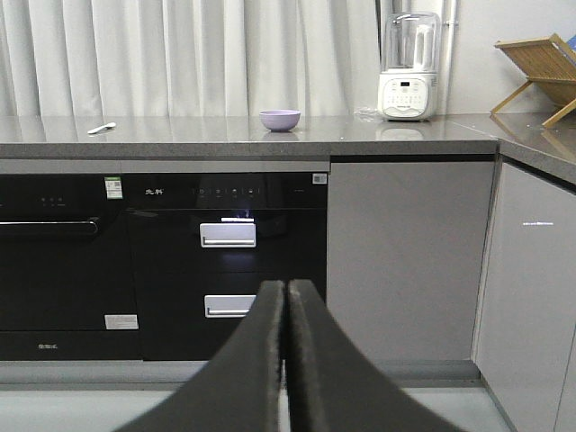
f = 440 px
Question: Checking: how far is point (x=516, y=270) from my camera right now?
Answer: 45.2 in

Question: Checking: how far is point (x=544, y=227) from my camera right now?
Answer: 40.2 in

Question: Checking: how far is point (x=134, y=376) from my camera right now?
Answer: 58.5 in

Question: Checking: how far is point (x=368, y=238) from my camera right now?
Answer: 51.9 in

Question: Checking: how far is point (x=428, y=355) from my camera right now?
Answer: 57.0 in

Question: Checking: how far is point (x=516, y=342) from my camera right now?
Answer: 45.3 in

